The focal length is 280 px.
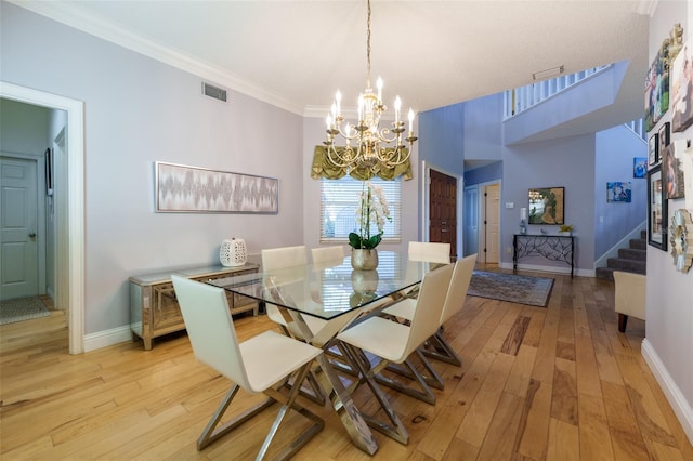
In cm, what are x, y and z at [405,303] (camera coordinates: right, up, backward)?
(48, -59, -227)

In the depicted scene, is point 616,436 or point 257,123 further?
point 257,123

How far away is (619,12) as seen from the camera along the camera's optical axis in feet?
6.94

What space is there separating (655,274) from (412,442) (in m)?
2.07

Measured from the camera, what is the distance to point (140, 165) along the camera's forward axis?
2.50m

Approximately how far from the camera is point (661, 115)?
1.81 meters

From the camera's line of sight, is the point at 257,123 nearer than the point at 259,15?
No

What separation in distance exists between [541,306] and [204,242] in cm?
398

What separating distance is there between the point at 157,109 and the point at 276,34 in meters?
1.29

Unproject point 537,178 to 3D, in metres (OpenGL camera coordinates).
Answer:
(3.97, 1.09, -5.85)

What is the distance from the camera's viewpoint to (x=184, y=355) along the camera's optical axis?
2244 millimetres

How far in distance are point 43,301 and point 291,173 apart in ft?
11.5

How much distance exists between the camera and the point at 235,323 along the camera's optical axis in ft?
9.76

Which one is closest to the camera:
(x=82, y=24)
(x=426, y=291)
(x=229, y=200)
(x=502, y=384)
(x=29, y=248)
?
(x=426, y=291)

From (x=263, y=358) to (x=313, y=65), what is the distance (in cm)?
281

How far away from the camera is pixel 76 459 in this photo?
1.26 metres

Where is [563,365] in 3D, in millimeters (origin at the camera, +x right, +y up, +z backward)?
(1590, -988, -2064)

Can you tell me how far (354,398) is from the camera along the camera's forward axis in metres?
1.71

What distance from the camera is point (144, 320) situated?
229 cm

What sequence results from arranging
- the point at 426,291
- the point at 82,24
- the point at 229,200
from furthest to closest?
the point at 229,200
the point at 82,24
the point at 426,291

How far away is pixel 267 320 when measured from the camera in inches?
118

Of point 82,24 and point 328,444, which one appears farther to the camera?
point 82,24

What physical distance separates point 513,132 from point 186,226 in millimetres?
6246
